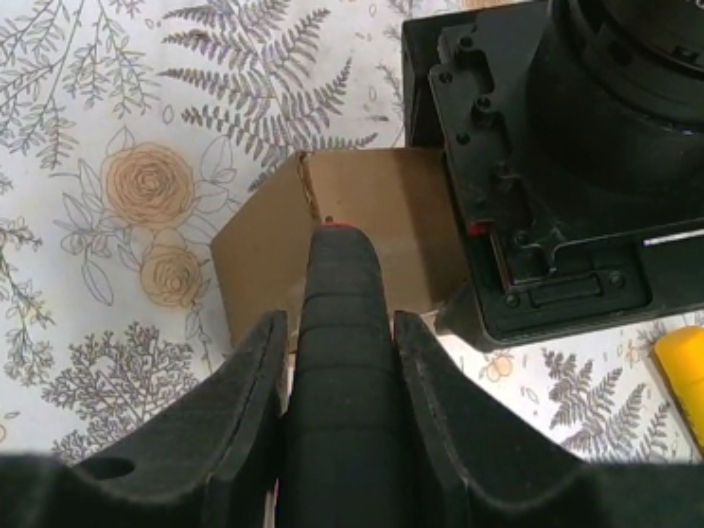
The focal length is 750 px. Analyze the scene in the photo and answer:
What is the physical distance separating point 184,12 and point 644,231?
0.816ft

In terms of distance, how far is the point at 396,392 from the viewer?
11.4 cm

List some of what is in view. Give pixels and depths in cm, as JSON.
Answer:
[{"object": "box", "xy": [398, 195], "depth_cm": 25.0}]

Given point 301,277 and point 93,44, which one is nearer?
point 301,277

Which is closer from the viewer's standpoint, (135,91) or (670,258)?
(670,258)

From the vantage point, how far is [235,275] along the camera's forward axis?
302 mm

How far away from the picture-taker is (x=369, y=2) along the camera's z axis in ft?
1.31

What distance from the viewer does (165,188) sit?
0.33 meters

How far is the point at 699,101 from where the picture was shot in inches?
5.92

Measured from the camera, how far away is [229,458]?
0.257ft

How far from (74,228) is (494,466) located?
26.5cm

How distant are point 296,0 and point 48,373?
0.22 metres

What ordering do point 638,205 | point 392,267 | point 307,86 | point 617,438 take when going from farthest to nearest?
point 617,438, point 307,86, point 392,267, point 638,205

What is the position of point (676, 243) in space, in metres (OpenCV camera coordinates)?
(0.092, -0.006, 0.210)

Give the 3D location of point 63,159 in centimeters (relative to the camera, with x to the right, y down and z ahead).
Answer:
(-12.1, -4.4, 30.9)

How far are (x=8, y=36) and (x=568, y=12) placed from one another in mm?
249

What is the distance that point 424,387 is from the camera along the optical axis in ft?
0.34

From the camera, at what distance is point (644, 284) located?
0.20 metres
